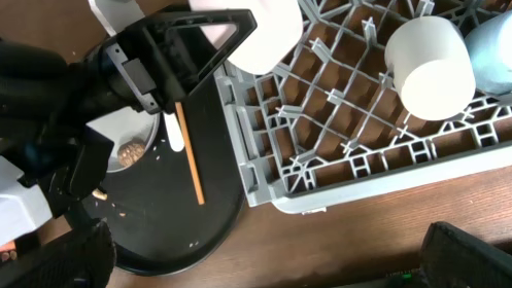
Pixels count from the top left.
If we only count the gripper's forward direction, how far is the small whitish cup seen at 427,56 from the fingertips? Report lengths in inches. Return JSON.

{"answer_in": 7.9}

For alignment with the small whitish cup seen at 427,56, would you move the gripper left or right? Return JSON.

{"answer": "right"}

